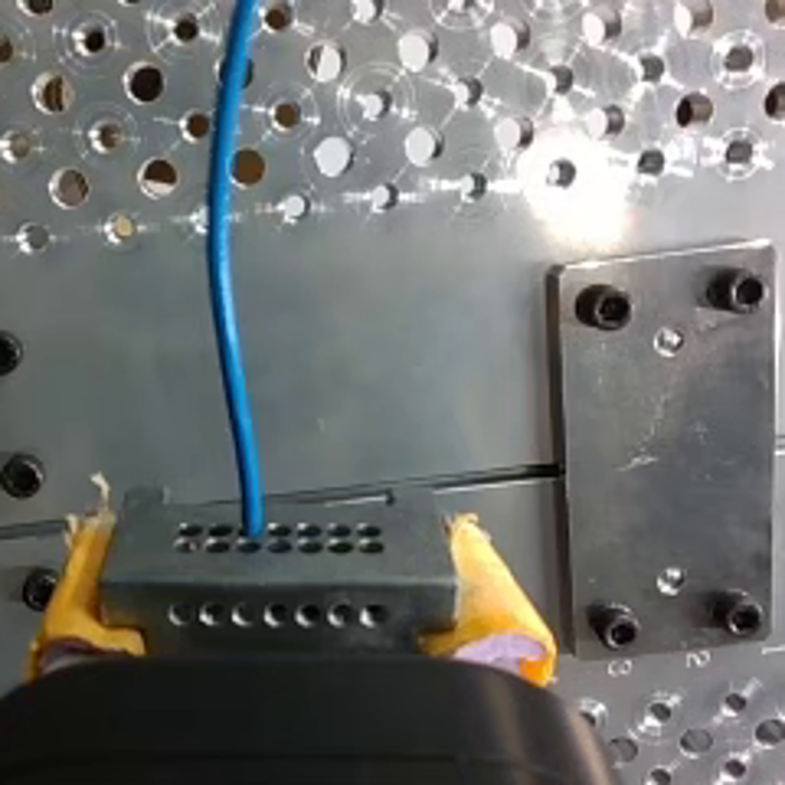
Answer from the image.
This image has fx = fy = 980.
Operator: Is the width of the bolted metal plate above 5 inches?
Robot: no
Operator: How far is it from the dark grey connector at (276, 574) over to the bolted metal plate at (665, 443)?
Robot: ~6.2 inches
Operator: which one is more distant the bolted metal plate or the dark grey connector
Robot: the bolted metal plate
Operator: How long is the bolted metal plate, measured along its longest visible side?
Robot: ~3.9 inches
